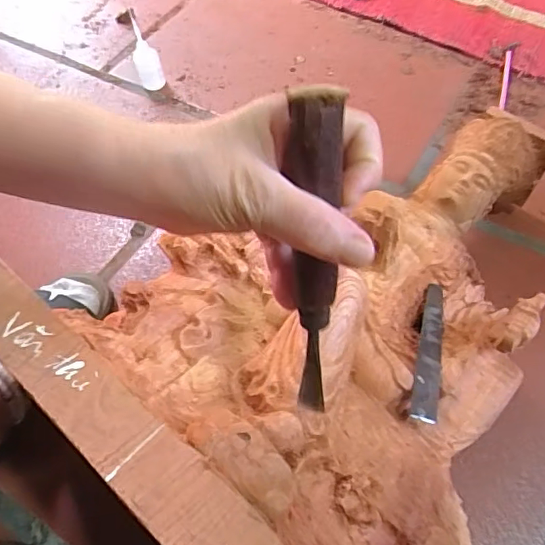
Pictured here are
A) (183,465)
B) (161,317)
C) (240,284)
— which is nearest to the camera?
(183,465)

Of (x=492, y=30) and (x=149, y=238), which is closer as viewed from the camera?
(x=149, y=238)

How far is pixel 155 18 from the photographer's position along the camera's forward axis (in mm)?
876

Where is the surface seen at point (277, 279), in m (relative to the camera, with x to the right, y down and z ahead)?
(0.003, 0.004, 0.266)

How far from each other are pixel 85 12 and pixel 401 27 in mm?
551

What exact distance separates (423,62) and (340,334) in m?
0.596

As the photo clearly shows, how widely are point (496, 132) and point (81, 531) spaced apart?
1.785 feet

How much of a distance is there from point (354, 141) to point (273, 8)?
0.751 metres

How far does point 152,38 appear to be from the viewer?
855 mm

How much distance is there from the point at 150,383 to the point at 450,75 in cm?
65.3

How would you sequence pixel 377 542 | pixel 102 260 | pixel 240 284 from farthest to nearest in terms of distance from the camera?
pixel 102 260 > pixel 240 284 > pixel 377 542

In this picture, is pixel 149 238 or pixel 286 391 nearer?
pixel 286 391

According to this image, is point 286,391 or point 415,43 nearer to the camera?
point 286,391

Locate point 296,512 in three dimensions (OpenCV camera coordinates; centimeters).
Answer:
(1.3, 13.3, 28.2)

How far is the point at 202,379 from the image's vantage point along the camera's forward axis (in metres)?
0.337

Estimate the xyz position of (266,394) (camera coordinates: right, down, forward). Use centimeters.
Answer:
(-0.4, 7.5, 31.2)

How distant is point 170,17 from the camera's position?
878 mm

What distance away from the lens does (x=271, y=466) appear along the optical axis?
25.8 centimetres

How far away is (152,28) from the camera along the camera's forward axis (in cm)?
86.4

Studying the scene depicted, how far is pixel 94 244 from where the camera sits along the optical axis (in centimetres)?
61.9

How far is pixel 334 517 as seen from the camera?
11.55 inches

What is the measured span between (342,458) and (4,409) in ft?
0.985

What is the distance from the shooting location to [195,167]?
8.48 inches
